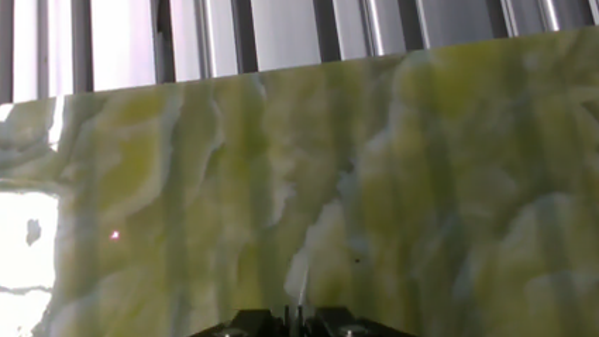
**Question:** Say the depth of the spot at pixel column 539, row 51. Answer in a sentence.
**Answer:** In camera coordinates, the spot at pixel column 539, row 51 has a depth of 0.286 meters.

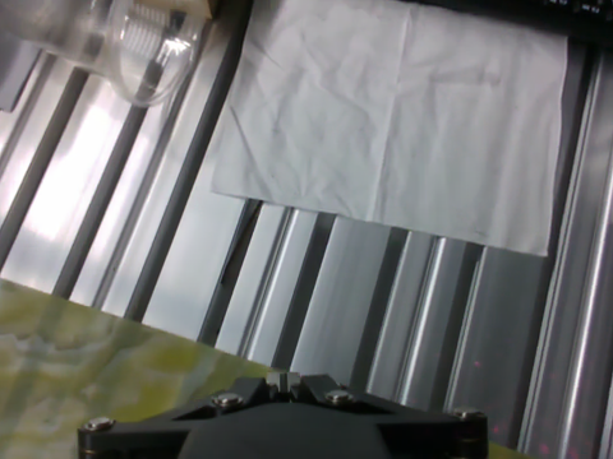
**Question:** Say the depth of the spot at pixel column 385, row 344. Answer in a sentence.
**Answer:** In camera coordinates, the spot at pixel column 385, row 344 has a depth of 0.297 meters.

